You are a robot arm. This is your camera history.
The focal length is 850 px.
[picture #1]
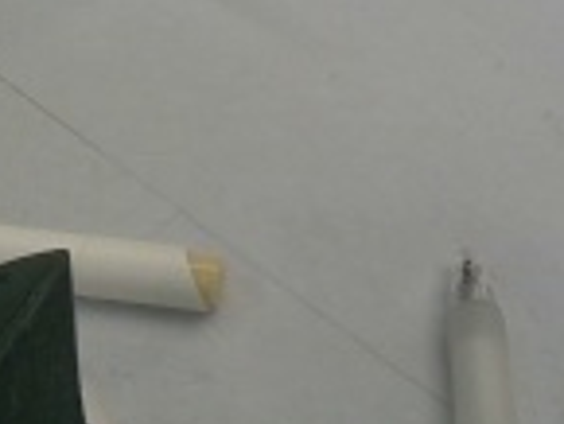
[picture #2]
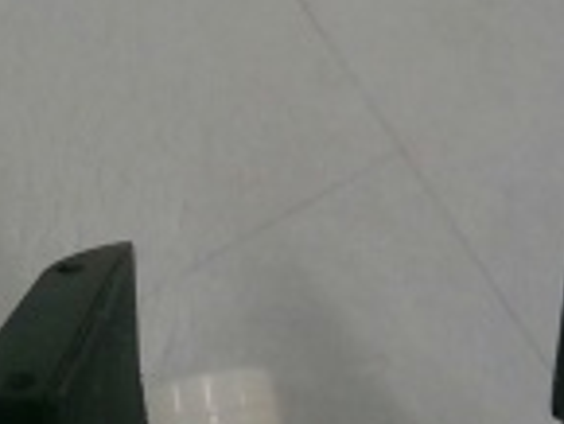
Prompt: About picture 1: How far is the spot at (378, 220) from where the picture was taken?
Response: Approximately 194mm.

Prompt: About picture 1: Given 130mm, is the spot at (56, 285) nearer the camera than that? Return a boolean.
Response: True

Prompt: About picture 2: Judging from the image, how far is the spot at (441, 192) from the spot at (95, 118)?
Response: About 73mm.

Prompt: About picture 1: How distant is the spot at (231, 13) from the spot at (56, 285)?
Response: Just about 165mm.

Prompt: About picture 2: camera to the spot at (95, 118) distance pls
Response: Around 176mm.

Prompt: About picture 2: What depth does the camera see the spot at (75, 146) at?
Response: 174mm.

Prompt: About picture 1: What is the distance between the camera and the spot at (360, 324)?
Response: Roughly 174mm from the viewpoint.

